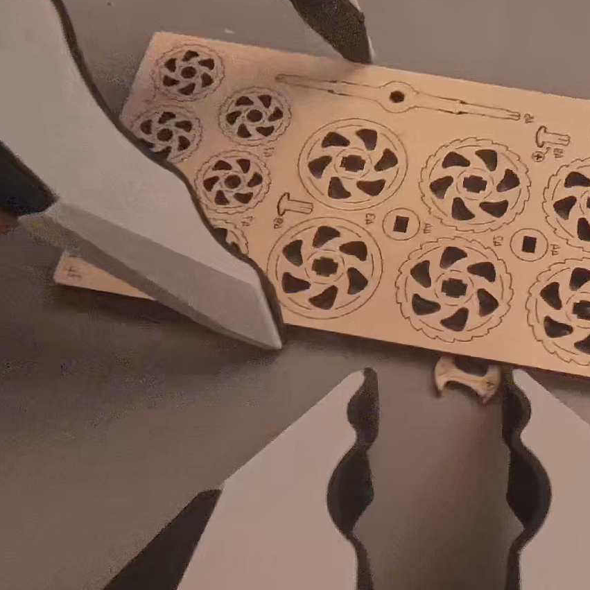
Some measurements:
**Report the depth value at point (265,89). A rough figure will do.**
It's about 20 centimeters away.

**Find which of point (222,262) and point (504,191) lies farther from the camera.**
point (504,191)

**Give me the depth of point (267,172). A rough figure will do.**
Close to 19 centimeters.

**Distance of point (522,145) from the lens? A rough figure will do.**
I'd say 17 centimeters.

